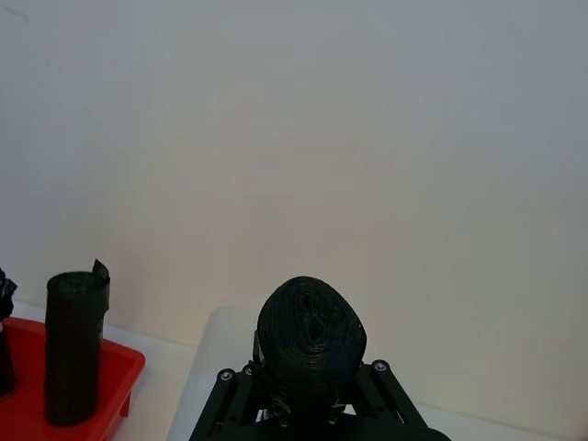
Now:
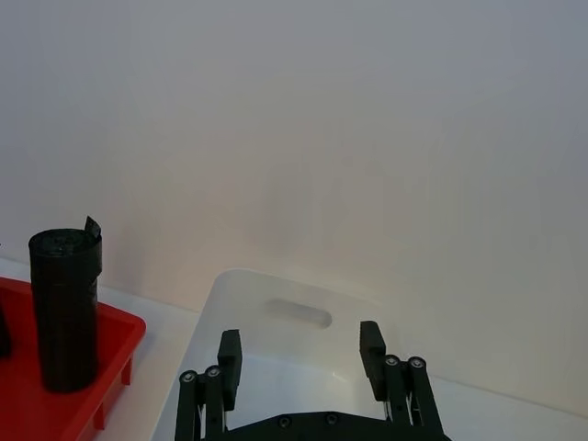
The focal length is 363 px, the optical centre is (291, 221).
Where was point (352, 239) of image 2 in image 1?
[333, 276]
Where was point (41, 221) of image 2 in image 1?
[46, 263]
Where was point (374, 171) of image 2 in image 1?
[350, 216]
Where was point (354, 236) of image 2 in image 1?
[335, 273]
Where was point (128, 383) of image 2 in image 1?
[126, 415]
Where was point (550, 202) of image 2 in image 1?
[503, 241]
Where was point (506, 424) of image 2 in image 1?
out of view
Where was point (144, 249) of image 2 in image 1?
[142, 287]
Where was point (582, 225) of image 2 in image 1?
[531, 261]
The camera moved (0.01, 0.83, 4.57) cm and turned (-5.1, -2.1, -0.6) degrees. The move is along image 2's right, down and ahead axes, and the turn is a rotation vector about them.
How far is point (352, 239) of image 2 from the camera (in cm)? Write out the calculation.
In image 1: (333, 276)
Lens distortion: small
Corrected for the turn = (333, 276) rotated by (5.1, 2.1, 0.6) degrees = (346, 244)
Parallax in x = 346 - 352 = -6 px, too small to triangulate
Estimated depth ≈ 39.3 cm
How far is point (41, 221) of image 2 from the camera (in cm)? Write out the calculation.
In image 1: (46, 263)
Lens distortion: small
Corrected for the turn = (46, 263) rotated by (5.1, 2.1, 0.6) degrees = (66, 227)
Parallax in x = 66 - 41 = 25 px
Pixels from centre = 66 - 291 = -225 px
Depth = (focal length · move right - pixels from centre · move ahead) / parallax = (363 · 0.01 - (-225) · 4.57) / 25 = (3.63 - (-1028.25)) / 25 = 1031.88 / 25 = 41.3 cm
